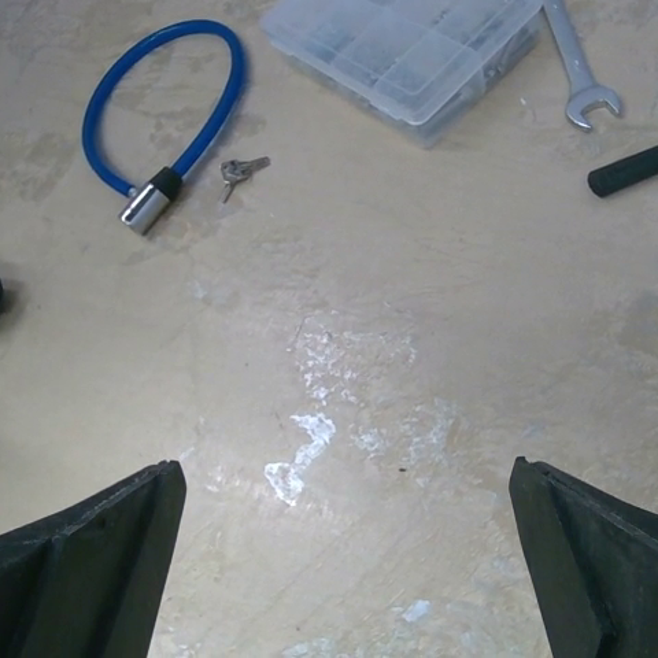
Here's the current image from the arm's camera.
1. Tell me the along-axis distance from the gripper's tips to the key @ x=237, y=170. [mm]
Still 375 millimetres.
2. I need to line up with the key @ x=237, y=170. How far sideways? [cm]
Approximately 9.1 centimetres left.
